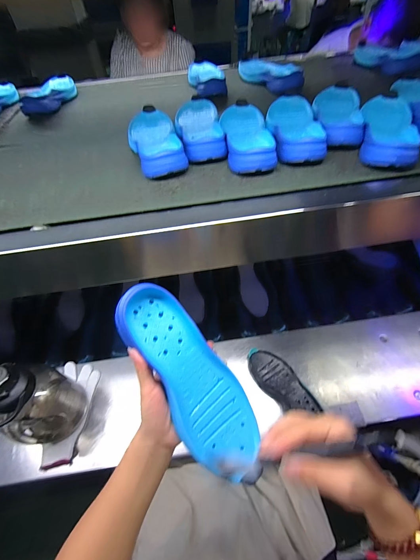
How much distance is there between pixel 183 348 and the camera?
1.060 feet

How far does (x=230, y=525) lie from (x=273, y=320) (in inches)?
20.51

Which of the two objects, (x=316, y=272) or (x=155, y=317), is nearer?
(x=155, y=317)

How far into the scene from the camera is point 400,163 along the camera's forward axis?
0.385 metres

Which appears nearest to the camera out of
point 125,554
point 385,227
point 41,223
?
point 125,554

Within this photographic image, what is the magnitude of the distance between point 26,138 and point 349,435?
817 mm

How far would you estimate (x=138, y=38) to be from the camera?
3.705ft

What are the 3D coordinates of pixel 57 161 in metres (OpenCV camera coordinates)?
(-0.311, -0.241, 0.515)

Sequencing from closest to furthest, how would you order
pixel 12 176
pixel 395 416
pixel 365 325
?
pixel 12 176, pixel 395 416, pixel 365 325

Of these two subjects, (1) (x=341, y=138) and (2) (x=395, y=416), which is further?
(2) (x=395, y=416)

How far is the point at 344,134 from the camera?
0.428 m

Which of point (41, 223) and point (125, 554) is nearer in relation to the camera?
point (125, 554)

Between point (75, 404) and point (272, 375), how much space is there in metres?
0.446

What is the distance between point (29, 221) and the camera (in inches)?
15.38

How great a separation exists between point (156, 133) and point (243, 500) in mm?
711

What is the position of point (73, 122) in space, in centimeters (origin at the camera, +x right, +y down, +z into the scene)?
(-34.2, -39.5, 63.4)

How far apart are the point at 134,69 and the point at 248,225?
3.231 ft

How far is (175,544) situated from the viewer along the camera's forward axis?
0.437 metres

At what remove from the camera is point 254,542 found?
375mm

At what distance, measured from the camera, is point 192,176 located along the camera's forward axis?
436mm

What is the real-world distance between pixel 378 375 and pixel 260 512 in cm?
40.3

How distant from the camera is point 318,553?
1.359 feet
